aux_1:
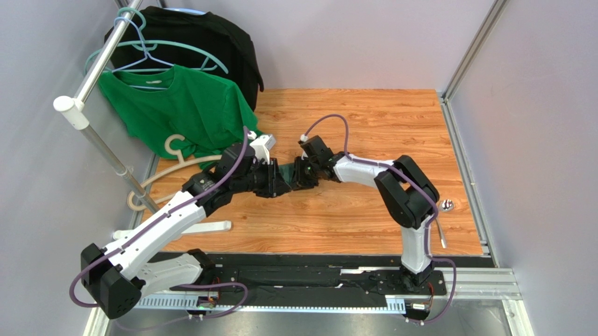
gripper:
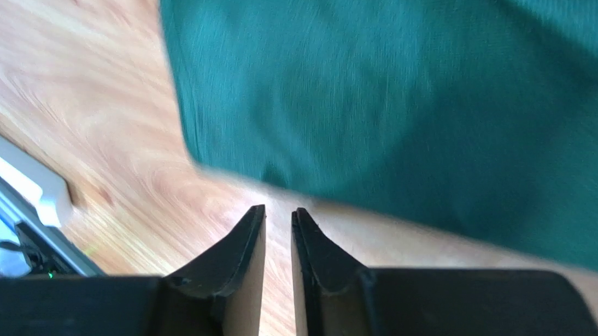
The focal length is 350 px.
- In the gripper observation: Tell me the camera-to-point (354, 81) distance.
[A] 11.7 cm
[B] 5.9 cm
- A
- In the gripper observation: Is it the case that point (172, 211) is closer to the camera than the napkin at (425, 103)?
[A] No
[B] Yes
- A
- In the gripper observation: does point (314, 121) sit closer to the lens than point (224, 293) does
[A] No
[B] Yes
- A
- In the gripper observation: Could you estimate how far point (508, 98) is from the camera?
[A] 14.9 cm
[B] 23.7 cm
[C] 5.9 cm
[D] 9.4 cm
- D
